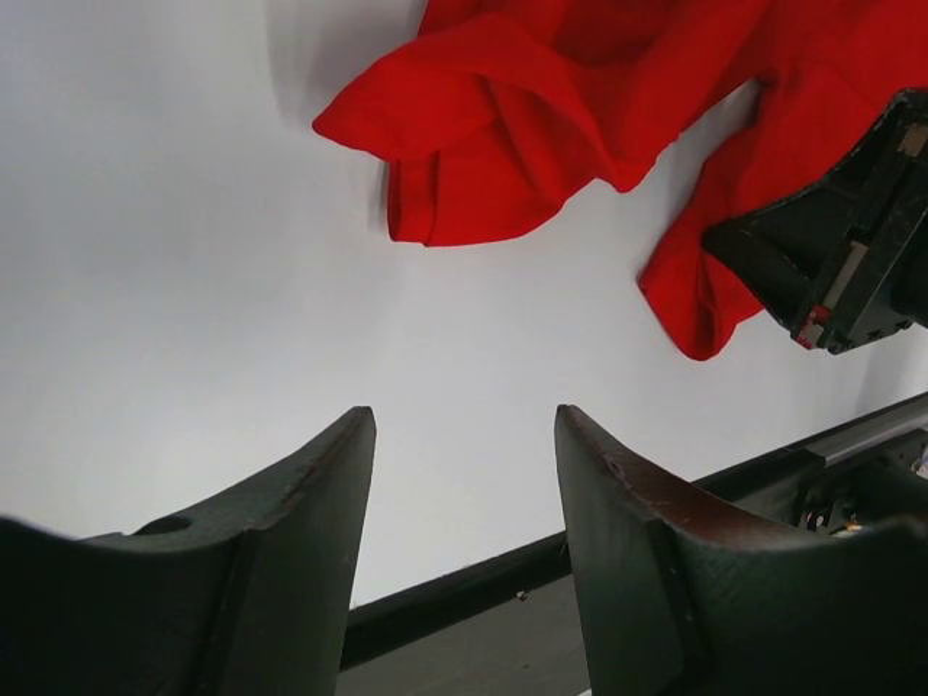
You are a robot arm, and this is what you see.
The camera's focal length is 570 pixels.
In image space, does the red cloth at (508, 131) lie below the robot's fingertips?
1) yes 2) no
2
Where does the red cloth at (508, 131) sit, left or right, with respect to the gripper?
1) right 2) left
1
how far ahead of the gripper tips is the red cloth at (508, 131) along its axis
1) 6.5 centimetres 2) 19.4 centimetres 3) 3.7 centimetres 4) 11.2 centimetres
4
